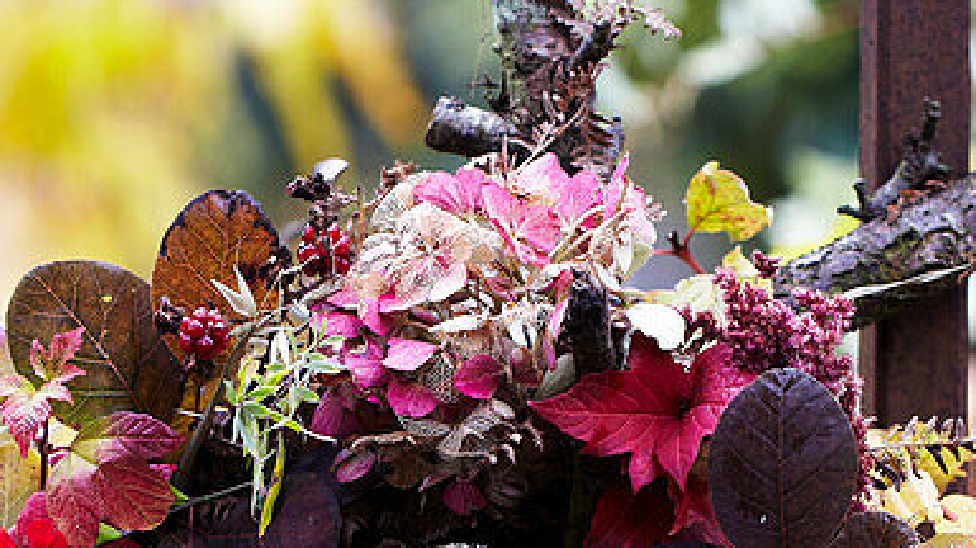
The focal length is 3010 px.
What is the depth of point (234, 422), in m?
0.884
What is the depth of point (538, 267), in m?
0.877
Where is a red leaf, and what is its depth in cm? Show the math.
Position in the image: (650, 412)
Edge pixels: (551, 424), (746, 386)
Size in pixels = √((746 − 551)² + (424 − 386)²) = 199 px
Actual size ≈ 5.7 cm
Distance = focal length × actual size ÷ size in pixels = 3010 × 5.7 ÷ 199 = 86.2 cm
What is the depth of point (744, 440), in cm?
85.2
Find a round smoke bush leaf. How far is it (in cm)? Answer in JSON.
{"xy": [784, 470], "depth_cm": 85.4}
